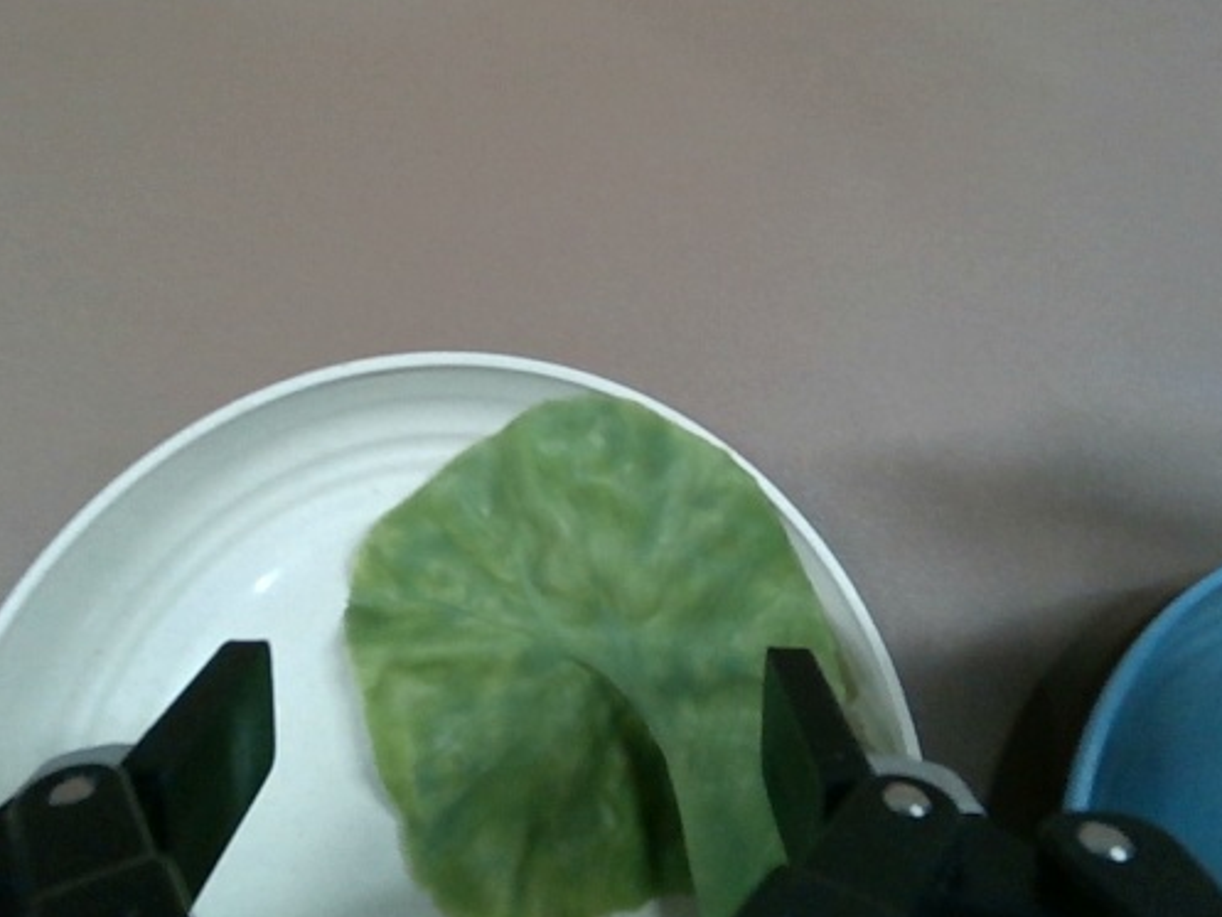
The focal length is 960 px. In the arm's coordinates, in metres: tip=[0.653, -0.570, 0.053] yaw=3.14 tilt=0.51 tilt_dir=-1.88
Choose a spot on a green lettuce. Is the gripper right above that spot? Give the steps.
Green lettuce: at (566, 608)
Going straight down, the gripper lands at: (497, 710)
Error right in the picture ≈ 0.015 m
Error up in the picture ≈ 0.021 m
Picture right, in the arm's axes = (cos(yaw), sin(yaw)) = (cos(3.14), sin(3.14)) = (-1.000, 0.002)
Picture up, in the arm's axes = (-sin(yaw), cos(yaw)) = (-0.002, -1.000)
Move = error right · picture right + error up · picture up = 0.015 · (-1.000, 0.002) + 0.021 · (-0.002, -1.000) = (-0.015, -0.021) m
Target = tip + move = (0.653, -0.570) + (-0.015, -0.021) = (0.638, -0.591) m
Distance to move = √((-0.015)² + (-0.021)²) = 0.026 m
Lined up (within 0.02 m)? 0.026 ≥ 0.02, so no
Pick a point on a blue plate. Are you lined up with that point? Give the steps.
Blue plate: at (1201, 736)
Going straight down, the gripper lands at: (497, 710)
Error right in the picture ≈ 0.170 m
Error up in the picture ≈ -0.009 m
Picture right, in the arm's axes = (cos(yaw), sin(yaw)) = (cos(3.14), sin(3.14)) = (-1.000, 0.002)
Picture up, in the arm's axes = (-sin(yaw), cos(yaw)) = (-0.002, -1.000)
Move = error right · picture right + error up · picture up = 0.170 · (-1.000, 0.002) + (-0.009) · (-0.002, -1.000) = (-0.170, 0.009) m
Target = tip + move = (0.653, -0.570) + (-0.170, 0.009) = (0.483, -0.561) m
Distance to move = √((-0.170)² + 0.009²) = 0.170 m
Lined up (within 0.02 m)? 0.170 ≥ 0.02, so no
